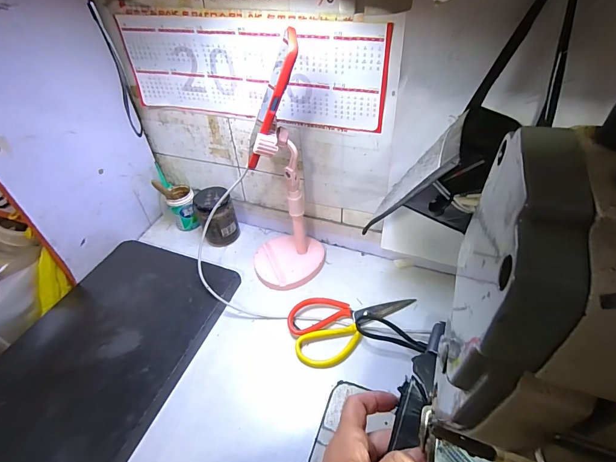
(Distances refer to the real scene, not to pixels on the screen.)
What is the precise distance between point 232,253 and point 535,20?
55.0cm

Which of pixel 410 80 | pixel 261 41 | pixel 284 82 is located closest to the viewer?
pixel 284 82

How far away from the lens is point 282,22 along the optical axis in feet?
1.44

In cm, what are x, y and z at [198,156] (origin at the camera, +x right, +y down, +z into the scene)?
(-21.4, -14.5, 66.1)

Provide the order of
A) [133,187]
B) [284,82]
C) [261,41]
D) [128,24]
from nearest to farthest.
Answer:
[284,82], [261,41], [128,24], [133,187]

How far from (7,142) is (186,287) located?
1.026 feet

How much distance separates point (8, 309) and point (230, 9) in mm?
563

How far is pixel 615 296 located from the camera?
7.2 centimetres

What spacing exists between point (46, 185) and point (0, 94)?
131 millimetres

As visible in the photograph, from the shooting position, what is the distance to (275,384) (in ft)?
1.57

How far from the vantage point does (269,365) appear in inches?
19.57

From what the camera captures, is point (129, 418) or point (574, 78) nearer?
point (574, 78)

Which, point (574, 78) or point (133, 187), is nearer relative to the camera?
point (574, 78)

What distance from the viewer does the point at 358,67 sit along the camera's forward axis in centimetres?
43.9

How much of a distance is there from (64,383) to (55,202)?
0.27 m

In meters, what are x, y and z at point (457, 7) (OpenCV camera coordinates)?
(0.153, -0.229, 0.348)

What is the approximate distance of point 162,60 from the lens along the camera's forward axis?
54.3cm

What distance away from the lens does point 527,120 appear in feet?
1.33

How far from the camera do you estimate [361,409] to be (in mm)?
272

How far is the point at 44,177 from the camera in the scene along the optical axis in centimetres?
50.7

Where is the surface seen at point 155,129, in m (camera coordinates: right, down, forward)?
(-0.298, -0.198, 0.659)

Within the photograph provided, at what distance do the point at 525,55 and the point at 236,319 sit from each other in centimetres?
51.7

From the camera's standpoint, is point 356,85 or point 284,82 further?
point 356,85
